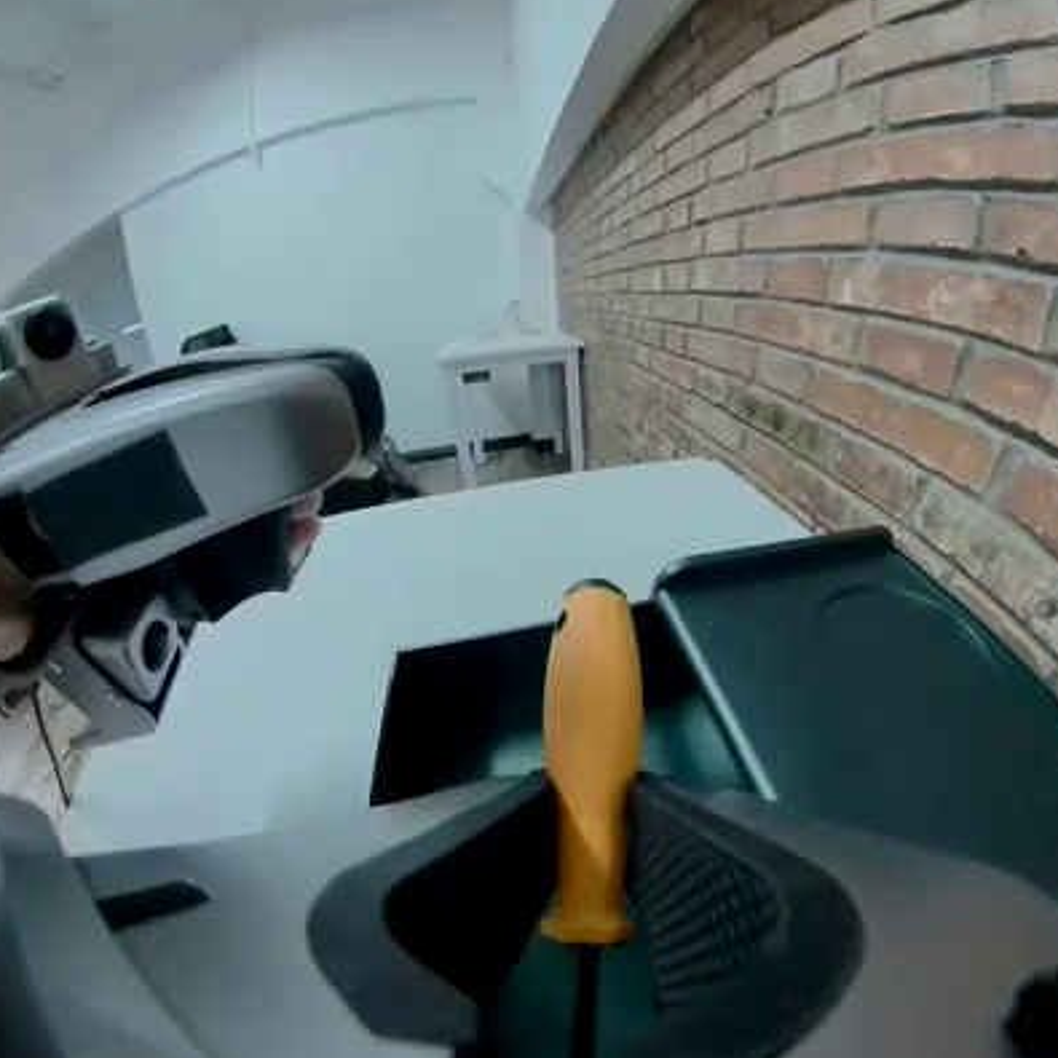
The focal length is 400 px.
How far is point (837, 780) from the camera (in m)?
0.109
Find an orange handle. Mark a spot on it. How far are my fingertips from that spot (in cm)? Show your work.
Where the fingertips would meet: pixel (563, 764), depth: about 10.7 cm
Orange handle: pixel (593, 700), depth: about 10.7 cm
Forward = object depth - fingertip depth = 10.7 - 10.7 = 0.0 cm
Right of the fingertips: about 0.8 cm
Down from the fingertips: about -1.9 cm
Straight-line distance = sqrt(forward^2 + right^2 + down^2) = sqrt(0.0^2 + 0.8^2 + (-1.9)^2) = 2.1 cm
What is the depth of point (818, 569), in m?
0.179
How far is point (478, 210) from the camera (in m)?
1.717
